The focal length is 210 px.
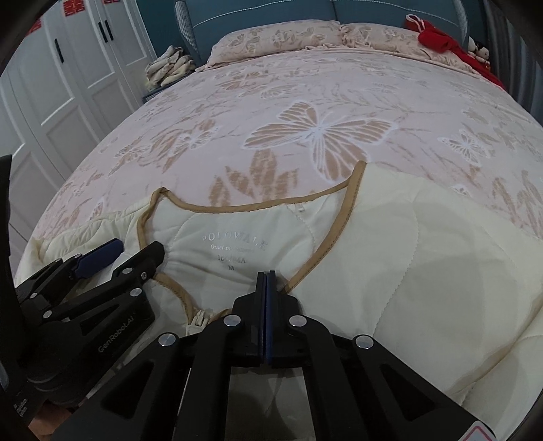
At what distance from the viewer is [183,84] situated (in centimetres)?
63.8

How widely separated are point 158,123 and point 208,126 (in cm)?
19.1

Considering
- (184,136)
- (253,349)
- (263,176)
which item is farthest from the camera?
(184,136)

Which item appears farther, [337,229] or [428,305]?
[337,229]

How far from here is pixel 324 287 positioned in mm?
101

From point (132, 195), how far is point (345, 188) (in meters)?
0.218

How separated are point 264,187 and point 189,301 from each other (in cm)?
9.5

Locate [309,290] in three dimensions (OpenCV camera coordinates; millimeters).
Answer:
(19, 32, 102)

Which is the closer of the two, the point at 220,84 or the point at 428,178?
the point at 428,178

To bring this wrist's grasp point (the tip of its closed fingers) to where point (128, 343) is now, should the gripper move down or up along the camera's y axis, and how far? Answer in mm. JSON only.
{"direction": "down", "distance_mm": 24}

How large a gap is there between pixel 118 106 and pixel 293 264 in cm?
157.5

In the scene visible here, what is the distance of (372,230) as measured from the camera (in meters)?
0.112

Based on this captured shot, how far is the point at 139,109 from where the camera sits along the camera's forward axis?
0.589 meters

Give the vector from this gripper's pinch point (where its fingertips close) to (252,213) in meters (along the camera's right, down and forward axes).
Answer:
(-0.015, -0.046, 0.013)

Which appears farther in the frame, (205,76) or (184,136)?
(205,76)

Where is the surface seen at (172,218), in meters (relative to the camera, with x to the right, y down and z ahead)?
(-0.081, -0.008, 0.158)

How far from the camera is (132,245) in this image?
152 millimetres

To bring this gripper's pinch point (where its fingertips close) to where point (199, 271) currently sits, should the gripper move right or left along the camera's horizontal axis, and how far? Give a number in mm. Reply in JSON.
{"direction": "left", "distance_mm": 46}

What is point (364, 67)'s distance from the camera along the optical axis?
1.185 feet

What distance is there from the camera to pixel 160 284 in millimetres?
118

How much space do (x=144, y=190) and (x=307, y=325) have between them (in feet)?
0.690

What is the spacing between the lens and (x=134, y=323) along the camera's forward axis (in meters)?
0.085

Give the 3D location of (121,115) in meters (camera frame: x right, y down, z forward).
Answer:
(-1.020, -0.755, 0.992)

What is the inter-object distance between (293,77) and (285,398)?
18.63 inches

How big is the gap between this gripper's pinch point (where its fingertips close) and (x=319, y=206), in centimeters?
5.8

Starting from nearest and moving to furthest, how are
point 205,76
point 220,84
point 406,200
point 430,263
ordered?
point 430,263
point 406,200
point 220,84
point 205,76

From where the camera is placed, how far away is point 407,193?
11.9 cm
